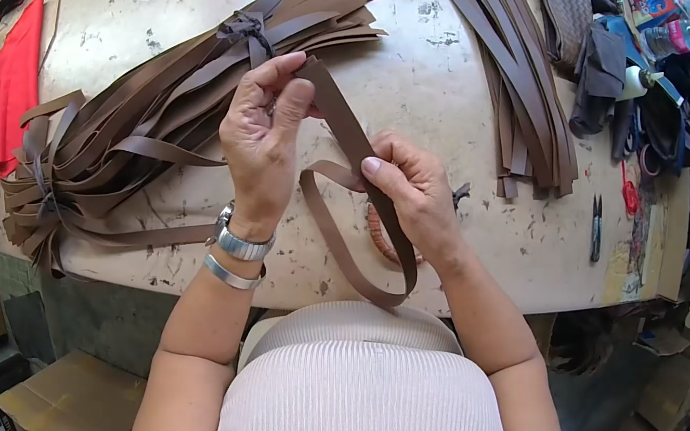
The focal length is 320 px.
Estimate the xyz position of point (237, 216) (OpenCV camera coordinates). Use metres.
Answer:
(-0.079, 0.001, 0.227)

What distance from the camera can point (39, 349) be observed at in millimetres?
1096

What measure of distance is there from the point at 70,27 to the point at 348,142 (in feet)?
1.799

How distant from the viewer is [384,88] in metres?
0.362

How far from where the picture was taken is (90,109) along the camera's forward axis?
30.9 cm

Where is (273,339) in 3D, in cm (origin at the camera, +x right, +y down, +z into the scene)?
(-7.9, 14.2, 34.0)

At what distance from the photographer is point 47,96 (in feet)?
1.084

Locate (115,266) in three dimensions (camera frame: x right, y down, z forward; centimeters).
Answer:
(-31.9, 7.3, 36.0)

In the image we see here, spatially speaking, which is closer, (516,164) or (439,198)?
(439,198)

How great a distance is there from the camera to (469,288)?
0.829 ft

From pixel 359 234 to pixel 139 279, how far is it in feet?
0.989

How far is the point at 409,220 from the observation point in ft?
0.733

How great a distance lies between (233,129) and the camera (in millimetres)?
188

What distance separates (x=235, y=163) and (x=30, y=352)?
2.263 m

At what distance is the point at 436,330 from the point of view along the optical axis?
0.331 metres

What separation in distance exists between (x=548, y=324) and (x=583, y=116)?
2.445 ft

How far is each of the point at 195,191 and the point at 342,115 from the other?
237 millimetres

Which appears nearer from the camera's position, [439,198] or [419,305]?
[439,198]

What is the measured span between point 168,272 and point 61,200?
0.189 meters

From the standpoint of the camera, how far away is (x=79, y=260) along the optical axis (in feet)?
1.155
